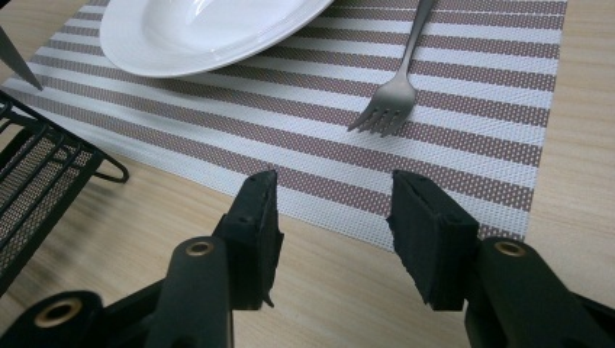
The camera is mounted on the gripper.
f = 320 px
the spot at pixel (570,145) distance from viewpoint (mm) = 142
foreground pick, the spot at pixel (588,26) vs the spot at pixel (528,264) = spot at pixel (528,264)
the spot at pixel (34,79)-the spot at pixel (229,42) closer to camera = spot at pixel (229,42)
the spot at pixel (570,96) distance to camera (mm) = 153
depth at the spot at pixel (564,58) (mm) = 164
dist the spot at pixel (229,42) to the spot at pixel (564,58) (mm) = 208
